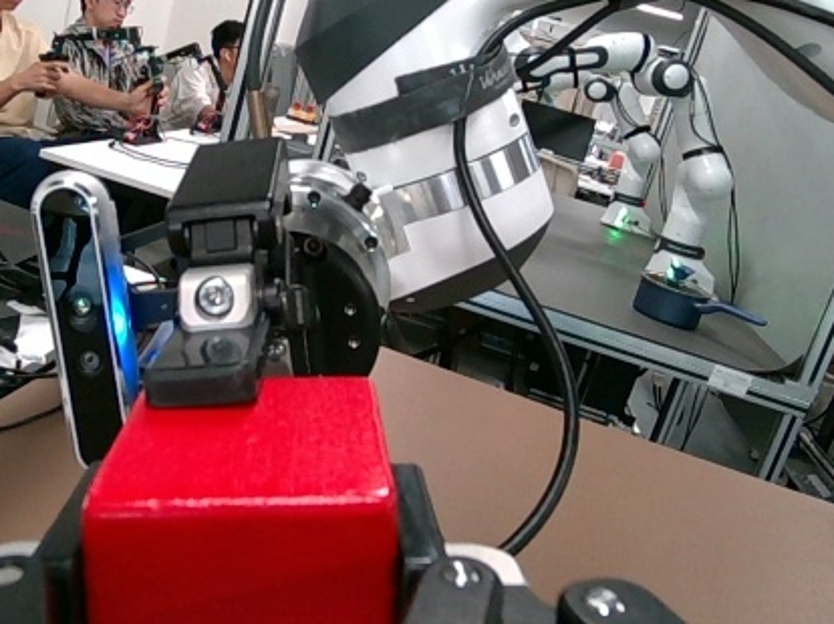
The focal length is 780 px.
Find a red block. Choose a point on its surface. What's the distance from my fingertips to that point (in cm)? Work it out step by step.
Where the fingertips would meet: at (253, 505), depth ≈ 16.4 cm
Red block: at (240, 524), depth ≈ 11.3 cm
Ahead = object depth - fingertip depth = 11.3 - 16.4 = -5.1 cm
Right of the fingertips ≈ 0.1 cm
Down from the fingertips ≈ -1.7 cm
Total distance = sqrt(ahead^2 + right^2 + down^2) = sqrt((-5.1)^2 + 0.1^2 + (-1.7)^2) = 5.4 cm
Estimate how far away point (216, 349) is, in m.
0.151
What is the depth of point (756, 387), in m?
1.755
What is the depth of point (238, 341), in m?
0.154
